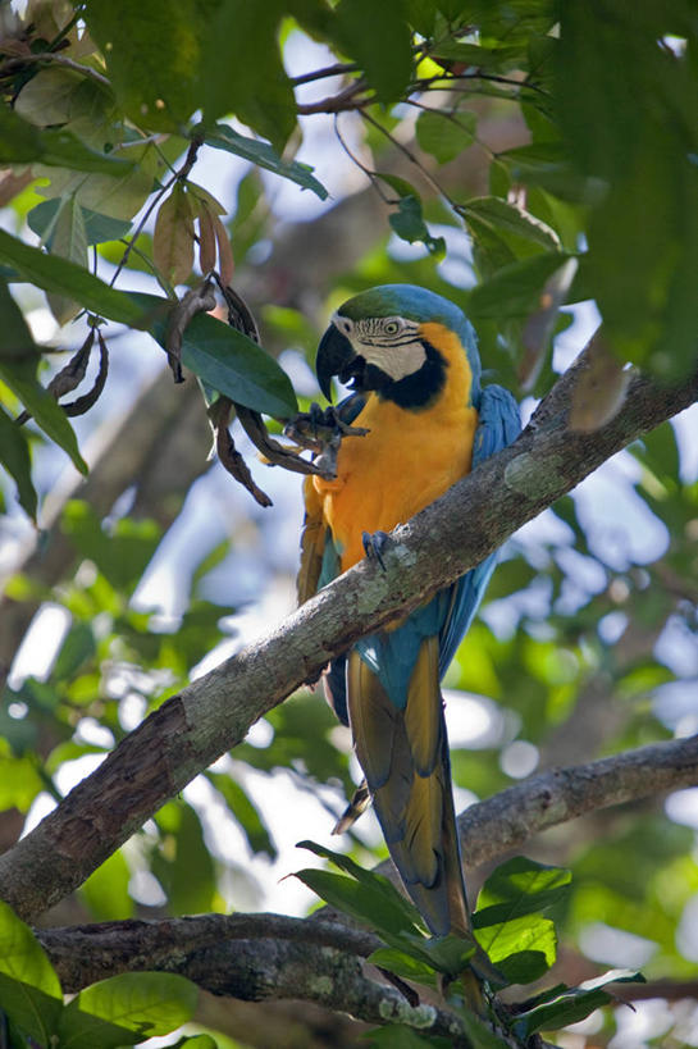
**Question:** Would the blue and gold macaw at (355, 520) be farther from the viewpoint than the curled dry leaf at (182, 319)?
**Answer:** Yes.

**Question:** From where the camera stands, is the green leaf at (227, 360) or point (72, 667) closer?
**Answer:** The green leaf at (227, 360).

**Question:** i need the depth for point (579, 459)
Measure in cm.
**Answer:** Approx. 152 cm.

**Question:** From this vantage point, how far off is point (393, 432), in cm?
**Answer:** Approx. 200 cm.

**Question:** distance camera point (62, 81)
Measure in cm.
**Answer:** Approx. 148 cm.

